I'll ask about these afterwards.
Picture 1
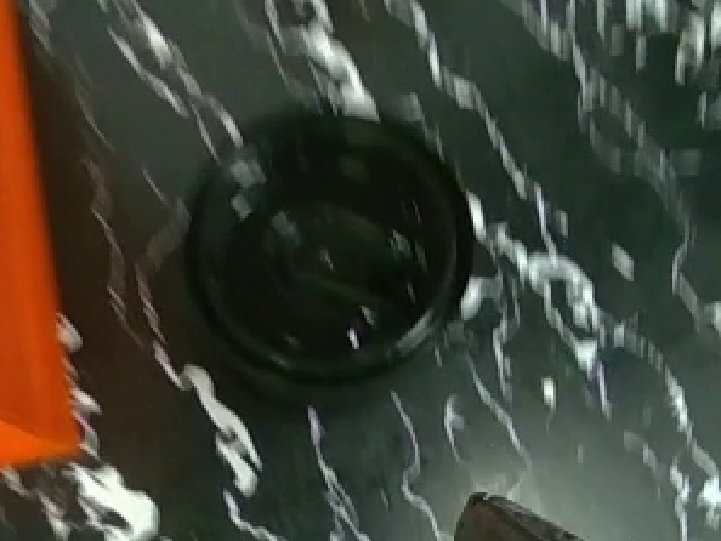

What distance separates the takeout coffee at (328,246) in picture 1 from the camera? 31.4cm, roughly.
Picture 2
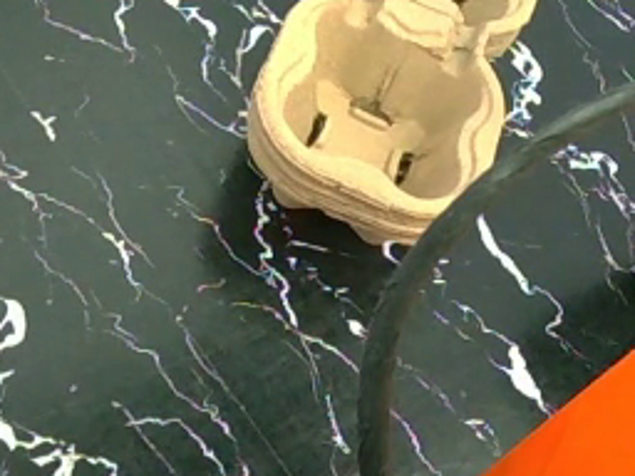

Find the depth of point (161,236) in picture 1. It's about 38.5cm away.
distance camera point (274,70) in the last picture Point (274,70) in the last picture sits about 41.4cm away.
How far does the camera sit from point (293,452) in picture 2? 40.5cm.
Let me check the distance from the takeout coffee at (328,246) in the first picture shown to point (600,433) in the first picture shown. Somewhere around 13.8cm.
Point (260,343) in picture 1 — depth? Roughly 29.1cm from the viewpoint.
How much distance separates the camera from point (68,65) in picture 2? The camera is 46.9cm from point (68,65) in picture 2.
